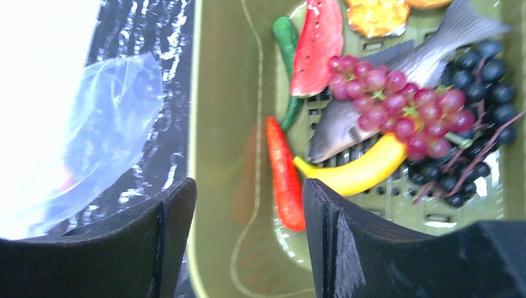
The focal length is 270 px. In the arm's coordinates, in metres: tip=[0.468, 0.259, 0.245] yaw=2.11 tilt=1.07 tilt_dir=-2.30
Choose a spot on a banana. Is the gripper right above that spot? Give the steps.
Banana: pixel (353, 177)
Spot straight below the gripper: (335, 182)
Error right in the image: about 0.032 m
Error up in the image: about 0.005 m
Image right, in the arm's axes = (cos(yaw), sin(yaw)) = (cos(2.11), sin(2.11)) = (-0.513, 0.858)
Image up, in the arm's axes = (-sin(yaw), cos(yaw)) = (-0.858, -0.513)
Move = error right * image right + error up * image up = 0.032 * (-0.513, 0.858) + 0.005 * (-0.858, -0.513) = (-0.021, 0.025) m
Target = tip + move = (0.468, 0.259) + (-0.021, 0.025) = (0.447, 0.284) m
Distance to move = sqrt((-0.021)^2 + 0.025^2) = 0.033 m
Lined up (within 0.02 m)? 0.033 >= 0.02, so no
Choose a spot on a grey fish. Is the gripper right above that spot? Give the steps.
Grey fish: pixel (464, 28)
Spot straight below the gripper: (335, 182)
Error right in the image: about 0.138 m
Error up in the image: about 0.140 m
Image right, in the arm's axes = (cos(yaw), sin(yaw)) = (cos(2.11), sin(2.11)) = (-0.513, 0.858)
Image up, in the arm's axes = (-sin(yaw), cos(yaw)) = (-0.858, -0.513)
Move = error right * image right + error up * image up = 0.138 * (-0.513, 0.858) + 0.140 * (-0.858, -0.513) = (-0.191, 0.047) m
Target = tip + move = (0.468, 0.259) + (-0.191, 0.047) = (0.277, 0.306) m
Distance to move = sqrt((-0.191)^2 + 0.047^2) = 0.197 m
Lined up (within 0.02 m)? 0.197 >= 0.02, so no
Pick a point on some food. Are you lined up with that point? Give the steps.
Food: pixel (320, 43)
Spot straight below the gripper: (335, 182)
Error right in the image: about 0.004 m
Error up in the image: about 0.155 m
Image right, in the arm's axes = (cos(yaw), sin(yaw)) = (cos(2.11), sin(2.11)) = (-0.513, 0.858)
Image up, in the arm's axes = (-sin(yaw), cos(yaw)) = (-0.858, -0.513)
Move = error right * image right + error up * image up = 0.004 * (-0.513, 0.858) + 0.155 * (-0.858, -0.513) = (-0.135, -0.076) m
Target = tip + move = (0.468, 0.259) + (-0.135, -0.076) = (0.333, 0.183) m
Distance to move = sqrt((-0.135)^2 + (-0.076)^2) = 0.155 m
Lined up (within 0.02 m)? 0.155 >= 0.02, so no
